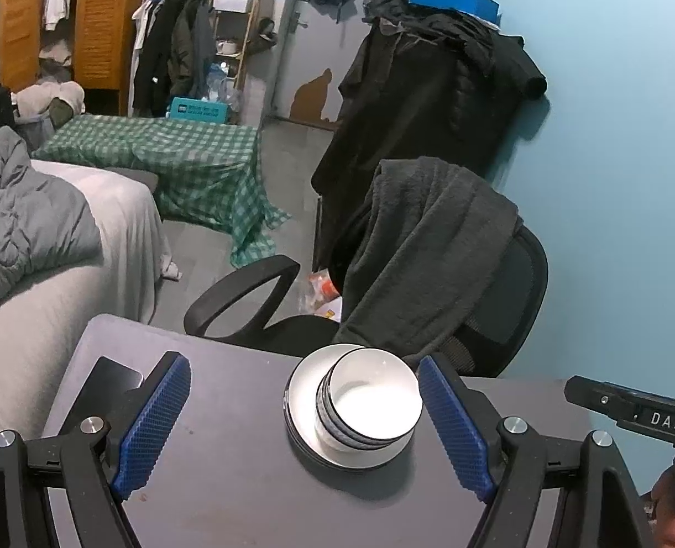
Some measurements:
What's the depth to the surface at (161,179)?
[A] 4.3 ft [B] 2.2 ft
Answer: A
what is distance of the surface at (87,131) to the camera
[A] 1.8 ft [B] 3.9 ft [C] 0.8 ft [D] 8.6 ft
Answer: B
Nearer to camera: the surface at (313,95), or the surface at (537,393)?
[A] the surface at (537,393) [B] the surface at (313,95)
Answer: A
